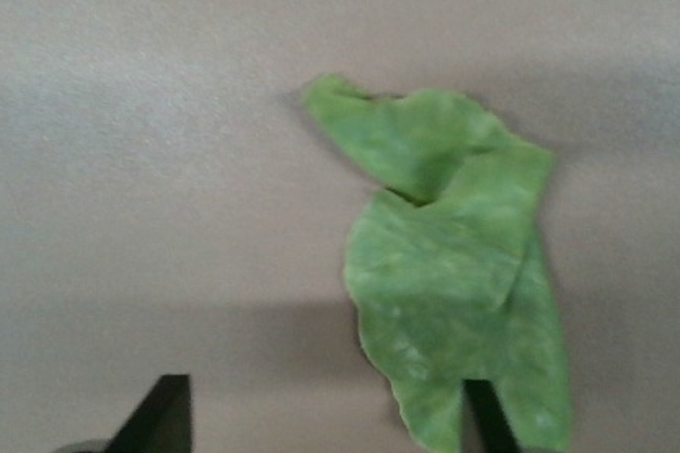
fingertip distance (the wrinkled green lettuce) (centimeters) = 7.0
